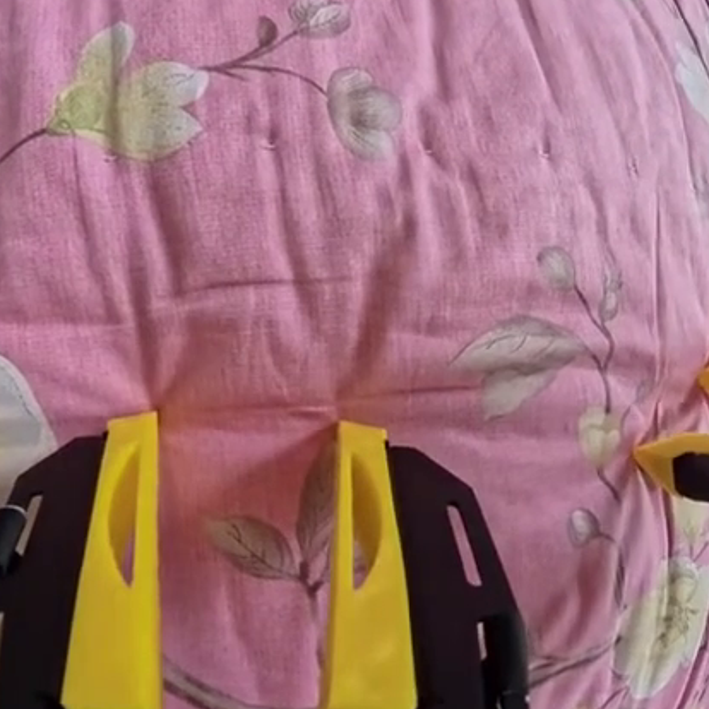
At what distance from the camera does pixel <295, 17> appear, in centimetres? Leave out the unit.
15.3
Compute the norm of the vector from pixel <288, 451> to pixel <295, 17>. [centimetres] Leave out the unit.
15.3
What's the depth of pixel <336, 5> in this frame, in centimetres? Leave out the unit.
15.9
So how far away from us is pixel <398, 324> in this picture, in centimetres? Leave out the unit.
16.0
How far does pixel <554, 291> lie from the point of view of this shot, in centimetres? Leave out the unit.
17.7
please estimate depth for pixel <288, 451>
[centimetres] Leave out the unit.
14.8
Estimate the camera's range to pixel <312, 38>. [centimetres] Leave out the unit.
15.5
